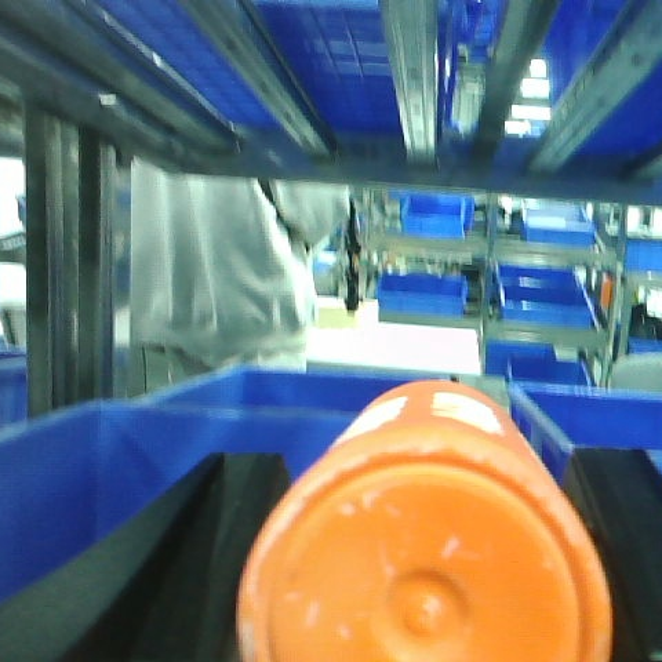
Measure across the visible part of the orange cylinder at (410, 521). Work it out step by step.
Real span ≈ 4.3 cm
Edges: (265, 521), (582, 521)
Apparent span = 582 − 265 = 317 px
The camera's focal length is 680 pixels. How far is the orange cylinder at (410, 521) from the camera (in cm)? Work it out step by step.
Depth = focal length × real span ÷ apparent span = 680 × 4.3 ÷ 317 = 9.2 cm
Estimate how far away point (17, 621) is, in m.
0.073
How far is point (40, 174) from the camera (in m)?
0.826
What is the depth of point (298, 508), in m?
0.091
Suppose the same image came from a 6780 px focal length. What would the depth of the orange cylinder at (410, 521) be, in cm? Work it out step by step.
Depth = focal length × real span ÷ apparent span = 6780 × 4.3 ÷ 317 = 92.0 cm
